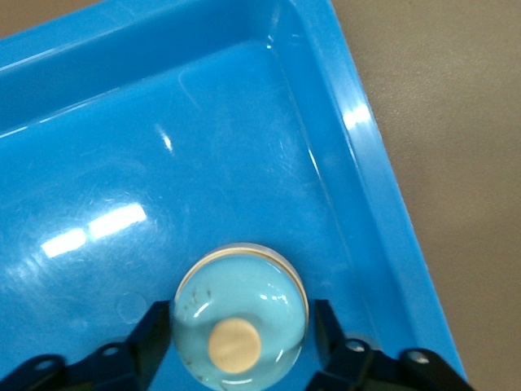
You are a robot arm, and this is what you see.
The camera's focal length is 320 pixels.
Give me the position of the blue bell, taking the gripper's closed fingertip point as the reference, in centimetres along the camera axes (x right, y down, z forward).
[0.3, -1.7, -5.0]

